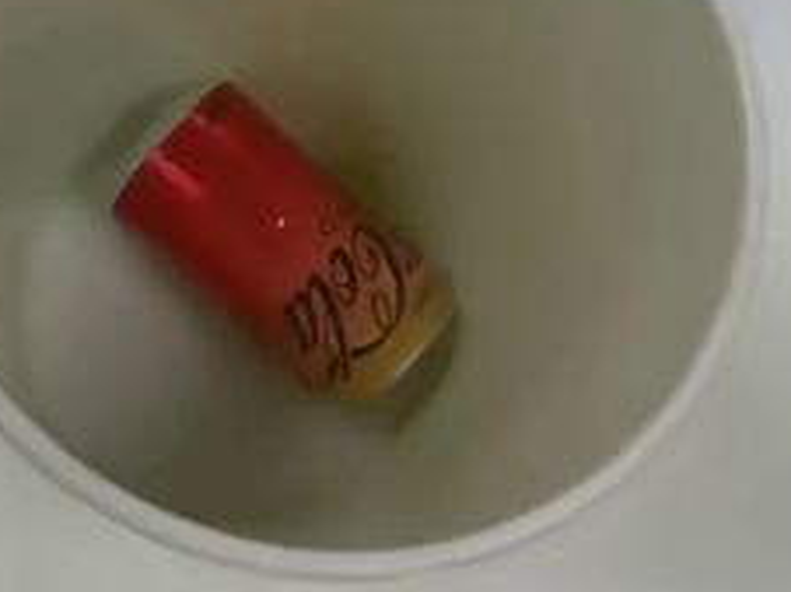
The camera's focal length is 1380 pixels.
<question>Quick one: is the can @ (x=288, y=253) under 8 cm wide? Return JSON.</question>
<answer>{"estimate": true}</answer>
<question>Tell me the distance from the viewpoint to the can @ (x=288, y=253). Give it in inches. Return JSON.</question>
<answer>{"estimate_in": 18.4}</answer>
